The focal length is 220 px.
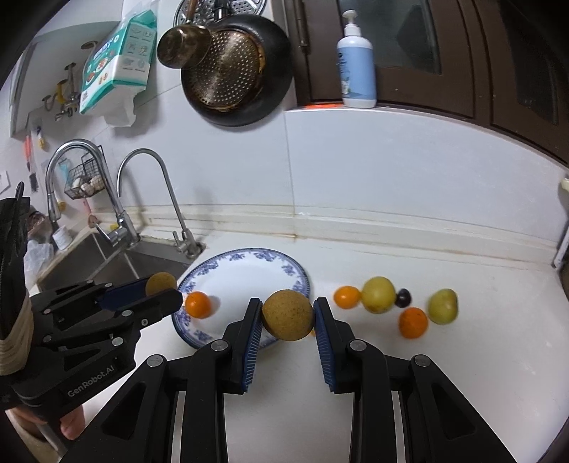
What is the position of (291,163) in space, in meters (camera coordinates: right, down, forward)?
(0.006, -0.149, 0.378)

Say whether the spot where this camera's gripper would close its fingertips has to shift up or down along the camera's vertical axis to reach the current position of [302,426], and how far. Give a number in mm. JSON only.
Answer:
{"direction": "down", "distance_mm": 148}

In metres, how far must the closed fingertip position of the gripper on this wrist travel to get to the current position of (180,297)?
0.087

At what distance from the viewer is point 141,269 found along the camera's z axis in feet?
1.474

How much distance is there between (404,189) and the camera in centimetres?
33.7

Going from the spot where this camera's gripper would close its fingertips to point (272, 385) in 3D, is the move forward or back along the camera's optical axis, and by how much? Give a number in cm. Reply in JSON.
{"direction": "forward", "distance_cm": 8.2}

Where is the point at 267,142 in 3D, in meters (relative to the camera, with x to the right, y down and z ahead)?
(-0.036, -0.187, 0.366)

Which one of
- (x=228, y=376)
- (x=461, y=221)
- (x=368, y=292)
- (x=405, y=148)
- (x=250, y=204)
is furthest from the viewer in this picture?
(x=250, y=204)

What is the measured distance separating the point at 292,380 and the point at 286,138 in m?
0.366

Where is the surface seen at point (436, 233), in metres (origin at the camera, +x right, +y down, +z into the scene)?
(0.281, -0.023, 0.344)

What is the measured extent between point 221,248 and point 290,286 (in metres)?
0.193

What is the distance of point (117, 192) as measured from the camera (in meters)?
0.257

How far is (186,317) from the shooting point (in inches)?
11.42

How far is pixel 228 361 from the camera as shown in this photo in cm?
7.5

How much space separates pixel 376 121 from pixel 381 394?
1.167ft

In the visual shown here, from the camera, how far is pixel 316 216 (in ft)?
1.389

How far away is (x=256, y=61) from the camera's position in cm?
24.1

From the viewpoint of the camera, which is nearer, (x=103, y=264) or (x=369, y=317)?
(x=369, y=317)

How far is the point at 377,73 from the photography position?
0.283 m

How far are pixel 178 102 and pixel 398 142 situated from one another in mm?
440

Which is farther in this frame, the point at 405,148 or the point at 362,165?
the point at 362,165

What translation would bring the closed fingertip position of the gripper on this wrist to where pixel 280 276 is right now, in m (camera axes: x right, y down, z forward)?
(-0.012, 0.013, 0.222)

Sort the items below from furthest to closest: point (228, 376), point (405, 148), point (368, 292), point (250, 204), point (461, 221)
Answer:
1. point (250, 204)
2. point (461, 221)
3. point (405, 148)
4. point (368, 292)
5. point (228, 376)

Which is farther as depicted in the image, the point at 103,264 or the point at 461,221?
the point at 103,264

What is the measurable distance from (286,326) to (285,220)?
347mm

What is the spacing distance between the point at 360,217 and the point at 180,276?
37.7 centimetres

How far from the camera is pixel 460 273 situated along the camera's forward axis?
1.001 ft
